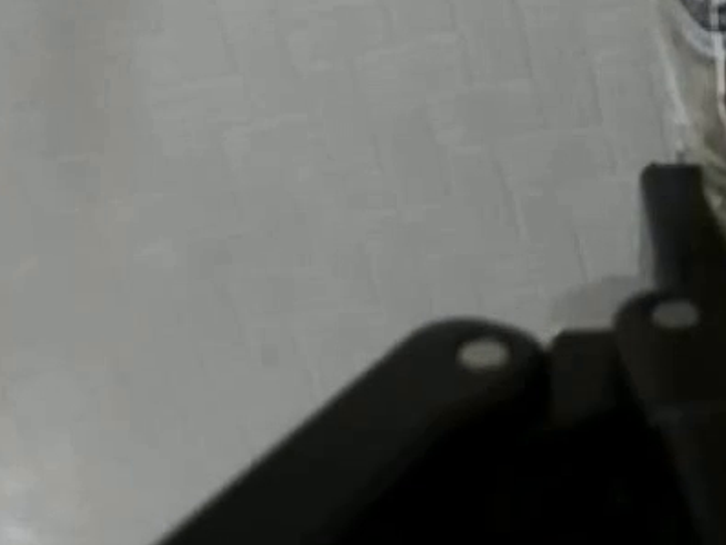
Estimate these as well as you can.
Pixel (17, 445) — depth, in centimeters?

25.0 cm

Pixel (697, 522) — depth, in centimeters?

9.0 cm

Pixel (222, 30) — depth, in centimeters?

19.0 cm

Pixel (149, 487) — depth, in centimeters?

24.6 cm

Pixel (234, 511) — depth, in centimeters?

10.4 cm

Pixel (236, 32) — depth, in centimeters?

18.9 cm

